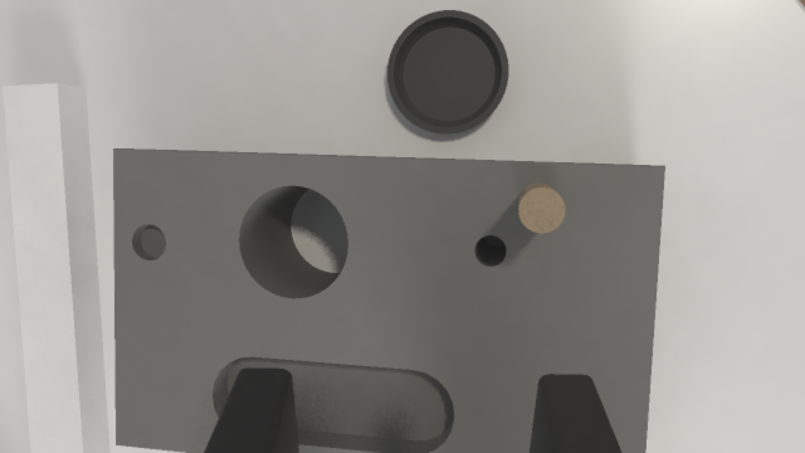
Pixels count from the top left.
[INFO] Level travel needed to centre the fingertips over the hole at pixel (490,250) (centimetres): 0.8cm
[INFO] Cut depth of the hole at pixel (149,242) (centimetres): 0.7cm
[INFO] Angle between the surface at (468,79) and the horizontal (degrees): 0°
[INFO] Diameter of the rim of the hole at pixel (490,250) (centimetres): 1.2cm
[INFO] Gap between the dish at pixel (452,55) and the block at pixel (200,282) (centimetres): 1.1cm
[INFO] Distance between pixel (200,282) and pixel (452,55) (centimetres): 14.5cm
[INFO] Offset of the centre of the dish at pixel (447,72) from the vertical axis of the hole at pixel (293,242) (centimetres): 8.7cm
